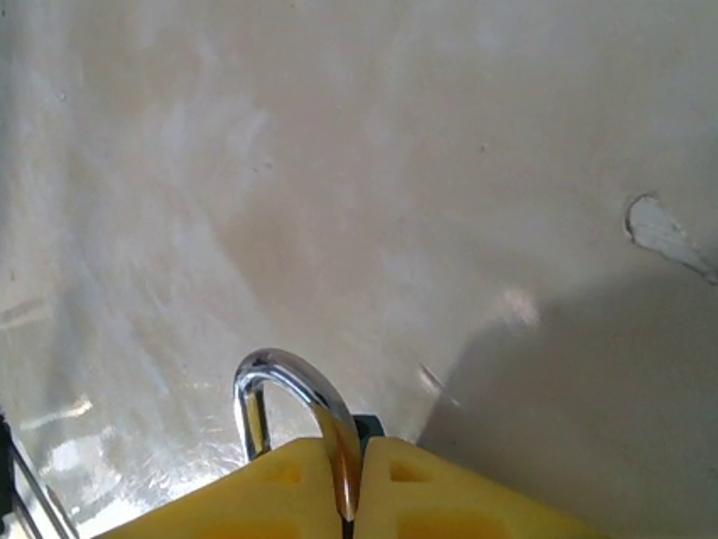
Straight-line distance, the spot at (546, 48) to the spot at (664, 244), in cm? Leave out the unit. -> 2.7
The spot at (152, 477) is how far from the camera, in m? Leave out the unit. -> 0.196
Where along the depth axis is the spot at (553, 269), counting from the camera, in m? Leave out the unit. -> 0.086
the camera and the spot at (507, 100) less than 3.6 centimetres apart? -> no
